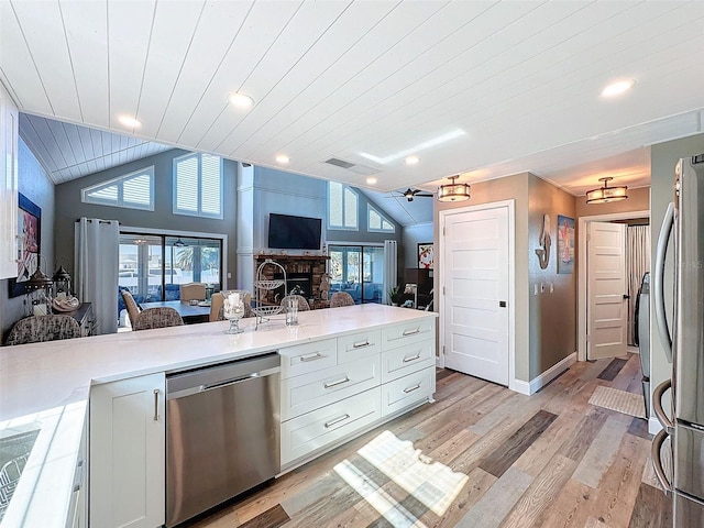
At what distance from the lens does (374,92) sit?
1.77 m

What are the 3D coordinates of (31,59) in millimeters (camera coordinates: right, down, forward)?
(-1481, -942, 1465)

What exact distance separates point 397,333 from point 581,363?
3.31 meters

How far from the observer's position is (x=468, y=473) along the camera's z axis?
213 cm

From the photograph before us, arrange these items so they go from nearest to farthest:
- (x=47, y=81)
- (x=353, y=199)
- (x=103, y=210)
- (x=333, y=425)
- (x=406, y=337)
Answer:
1. (x=47, y=81)
2. (x=333, y=425)
3. (x=406, y=337)
4. (x=103, y=210)
5. (x=353, y=199)

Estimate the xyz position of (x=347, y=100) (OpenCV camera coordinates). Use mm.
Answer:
(-29, -953, 1851)

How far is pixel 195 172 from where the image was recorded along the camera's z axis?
7.07 m

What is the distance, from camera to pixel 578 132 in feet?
7.58

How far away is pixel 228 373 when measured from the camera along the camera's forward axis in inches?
69.9

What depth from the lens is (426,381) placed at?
311 centimetres

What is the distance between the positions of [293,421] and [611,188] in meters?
4.12

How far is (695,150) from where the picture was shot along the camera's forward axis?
2.40 metres

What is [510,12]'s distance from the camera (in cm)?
120

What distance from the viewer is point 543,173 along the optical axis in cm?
345

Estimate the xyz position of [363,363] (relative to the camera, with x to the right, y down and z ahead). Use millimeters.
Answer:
(91, 781, 2490)

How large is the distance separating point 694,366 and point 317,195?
7.77m

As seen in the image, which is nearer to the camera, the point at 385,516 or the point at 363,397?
the point at 385,516

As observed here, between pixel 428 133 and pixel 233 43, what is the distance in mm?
1432

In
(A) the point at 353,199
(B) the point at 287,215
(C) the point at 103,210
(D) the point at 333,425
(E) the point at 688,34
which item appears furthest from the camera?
(A) the point at 353,199

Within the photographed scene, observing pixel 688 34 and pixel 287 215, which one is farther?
pixel 287 215

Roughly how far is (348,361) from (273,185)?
6026 millimetres

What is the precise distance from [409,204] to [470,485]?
26.3 feet

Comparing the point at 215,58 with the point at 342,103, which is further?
the point at 342,103
